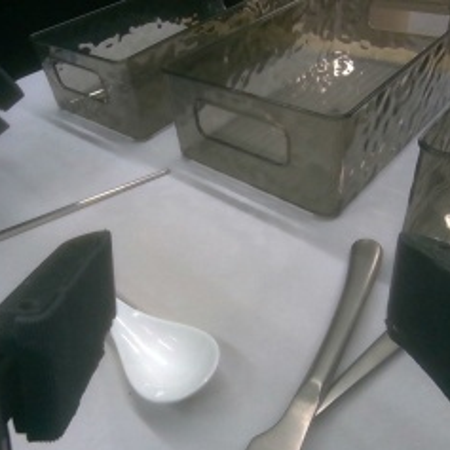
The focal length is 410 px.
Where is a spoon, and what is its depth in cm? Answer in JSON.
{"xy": [168, 350], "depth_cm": 22.0}
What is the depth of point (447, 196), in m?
0.202
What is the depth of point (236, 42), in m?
0.353
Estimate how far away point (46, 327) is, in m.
0.066
